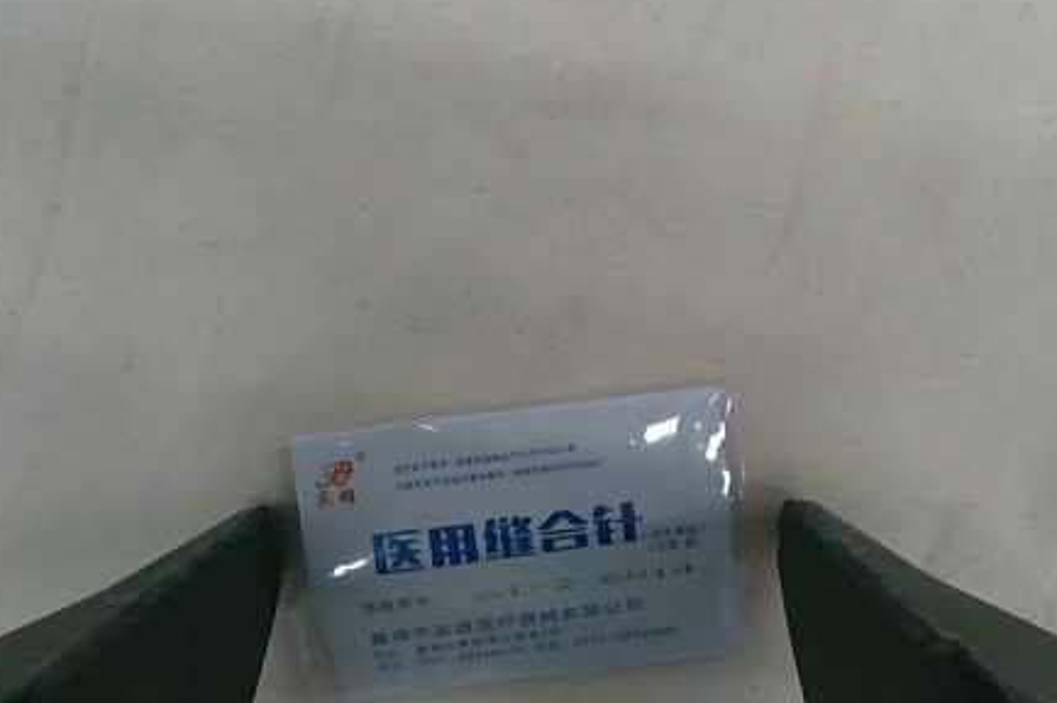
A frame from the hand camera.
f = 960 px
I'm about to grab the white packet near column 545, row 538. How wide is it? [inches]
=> 1.7 in.
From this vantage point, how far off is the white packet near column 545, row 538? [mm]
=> 152 mm.
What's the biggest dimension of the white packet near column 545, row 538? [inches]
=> 2.7 in.
